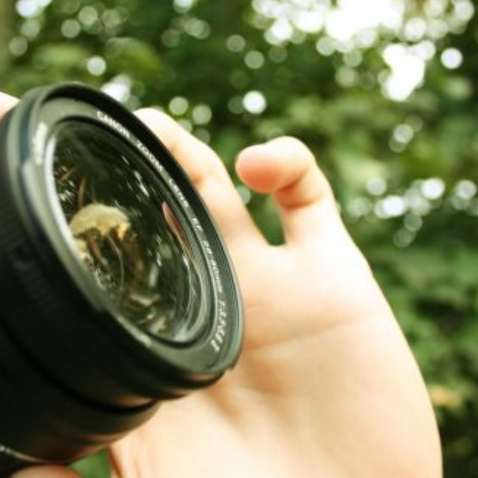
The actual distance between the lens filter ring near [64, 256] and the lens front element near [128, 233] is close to 1.9 inches.
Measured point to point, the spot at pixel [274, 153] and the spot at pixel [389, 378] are 2.3 inches apart.
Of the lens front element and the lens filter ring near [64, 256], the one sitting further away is the lens front element.
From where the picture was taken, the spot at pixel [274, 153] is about 13.1 inches away.
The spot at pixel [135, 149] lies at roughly 11.6 inches from the camera.
